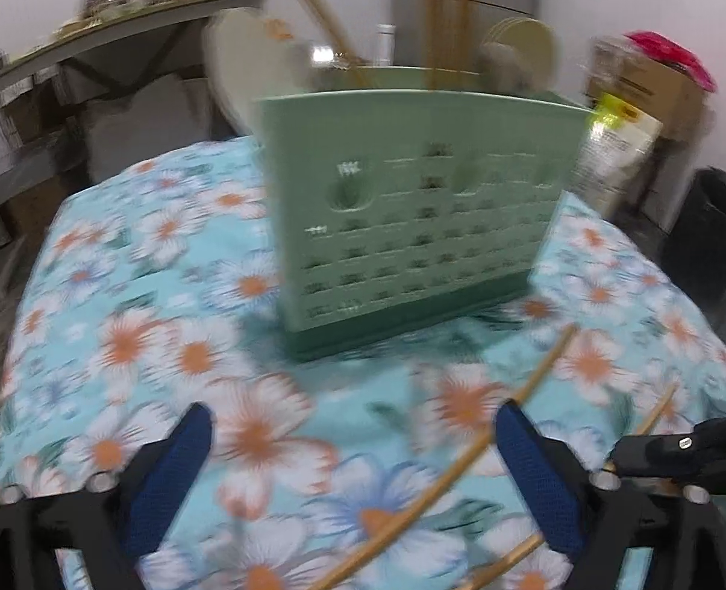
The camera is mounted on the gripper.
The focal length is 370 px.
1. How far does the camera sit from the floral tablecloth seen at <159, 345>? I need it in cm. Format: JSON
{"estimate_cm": 18.8}
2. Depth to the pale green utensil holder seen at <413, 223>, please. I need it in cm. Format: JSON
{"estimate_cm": 17.4}
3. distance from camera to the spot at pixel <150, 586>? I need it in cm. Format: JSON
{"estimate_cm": 10.1}
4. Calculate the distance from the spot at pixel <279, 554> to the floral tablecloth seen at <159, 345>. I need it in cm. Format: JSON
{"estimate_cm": 13.0}
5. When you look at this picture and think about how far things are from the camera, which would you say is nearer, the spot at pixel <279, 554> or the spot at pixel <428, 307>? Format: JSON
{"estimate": "spot at pixel <279, 554>"}
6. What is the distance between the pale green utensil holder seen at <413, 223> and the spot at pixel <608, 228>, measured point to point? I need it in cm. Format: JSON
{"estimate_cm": 27.5}
